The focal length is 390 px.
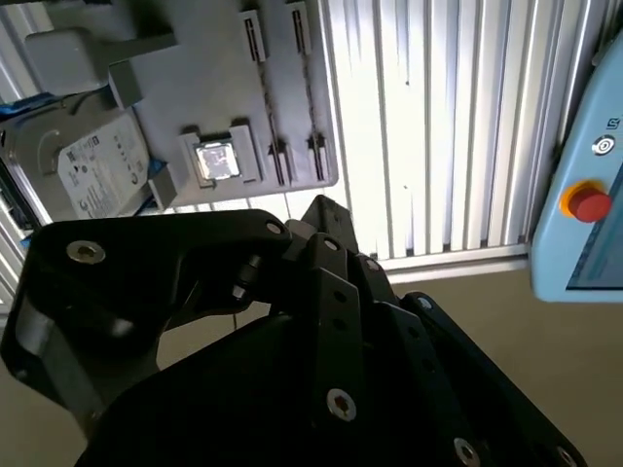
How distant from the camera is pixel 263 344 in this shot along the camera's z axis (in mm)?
78

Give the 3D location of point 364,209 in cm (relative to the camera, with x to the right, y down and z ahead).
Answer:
(5.5, -2.4, 39.5)

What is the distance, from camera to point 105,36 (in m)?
0.31

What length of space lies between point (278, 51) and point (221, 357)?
0.967 ft

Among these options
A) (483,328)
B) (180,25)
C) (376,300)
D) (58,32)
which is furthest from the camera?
(483,328)

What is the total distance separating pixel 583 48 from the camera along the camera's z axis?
0.31 m

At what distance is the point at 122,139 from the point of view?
0.31 m

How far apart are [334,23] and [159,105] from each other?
0.17 m

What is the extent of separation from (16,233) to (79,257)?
1.463 ft

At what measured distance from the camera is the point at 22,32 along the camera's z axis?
1.032 feet

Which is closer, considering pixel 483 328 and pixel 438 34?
pixel 438 34

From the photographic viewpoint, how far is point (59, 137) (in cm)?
24.6

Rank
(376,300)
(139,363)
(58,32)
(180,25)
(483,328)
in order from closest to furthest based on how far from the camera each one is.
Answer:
(139,363), (376,300), (58,32), (180,25), (483,328)

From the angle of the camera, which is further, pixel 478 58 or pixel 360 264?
pixel 478 58

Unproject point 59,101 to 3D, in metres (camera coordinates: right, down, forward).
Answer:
(-0.165, -0.086, 0.250)

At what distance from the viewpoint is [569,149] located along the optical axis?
12.74 inches

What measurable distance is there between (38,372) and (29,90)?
366 millimetres

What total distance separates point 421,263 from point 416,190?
91mm

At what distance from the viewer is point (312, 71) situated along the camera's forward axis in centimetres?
32.0

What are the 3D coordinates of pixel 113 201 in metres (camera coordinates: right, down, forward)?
(-0.152, -0.024, 0.296)

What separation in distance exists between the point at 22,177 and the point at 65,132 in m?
0.05

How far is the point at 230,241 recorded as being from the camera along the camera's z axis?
0.10 meters
